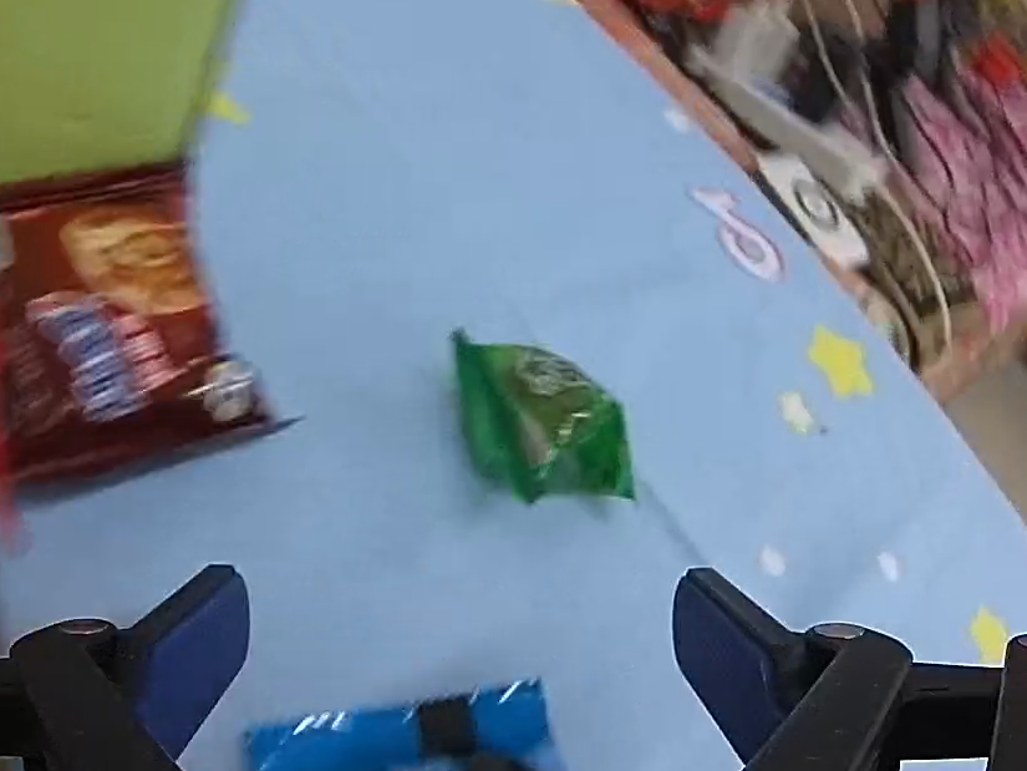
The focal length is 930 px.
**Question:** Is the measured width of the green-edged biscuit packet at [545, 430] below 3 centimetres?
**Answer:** no

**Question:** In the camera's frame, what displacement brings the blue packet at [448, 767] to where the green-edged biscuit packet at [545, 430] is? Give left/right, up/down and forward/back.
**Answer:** right by 2.3 centimetres, then up by 6.2 centimetres, then forward by 6.3 centimetres

